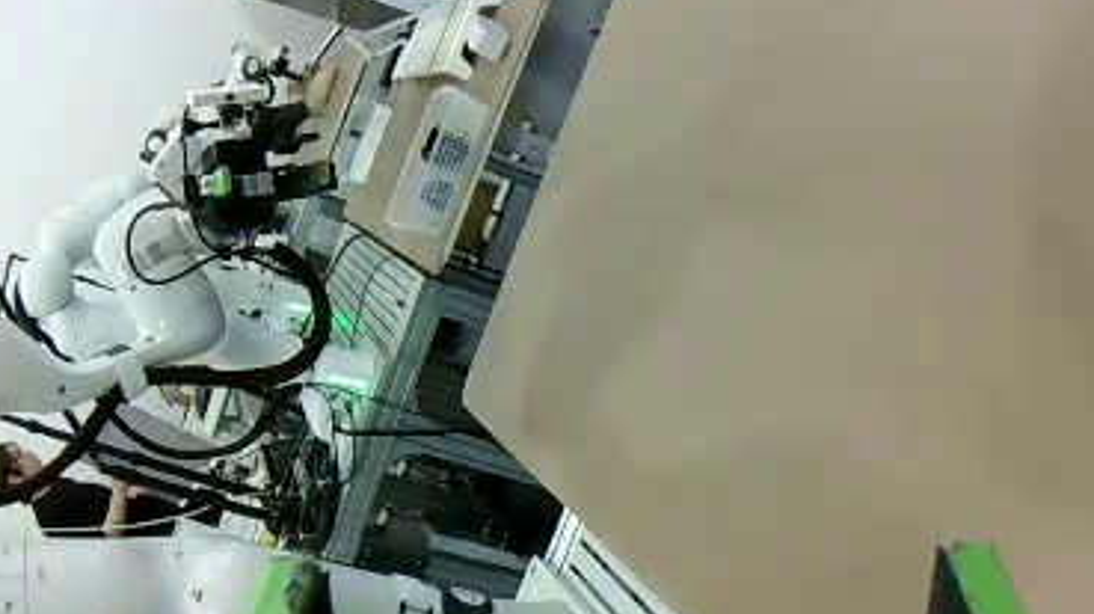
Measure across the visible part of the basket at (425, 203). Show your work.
Actual span ~ 28.9 cm
Edge pixels: (416, 229), (468, 97)
Span in pixels = sqrt((468 - 416)**2 + (229 - 97)**2) = 142 px
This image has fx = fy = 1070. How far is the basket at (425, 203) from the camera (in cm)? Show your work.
Depth = focal length * actual span / span in pixels = 1070 * 28.9 / 142 = 217.8 cm
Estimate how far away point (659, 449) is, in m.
0.775
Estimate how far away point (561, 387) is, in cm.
95.4
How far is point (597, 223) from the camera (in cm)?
100.4
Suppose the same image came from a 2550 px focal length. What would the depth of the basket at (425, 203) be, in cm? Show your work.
Depth = focal length * actual span / span in pixels = 2550 * 28.9 / 142 = 519.0 cm
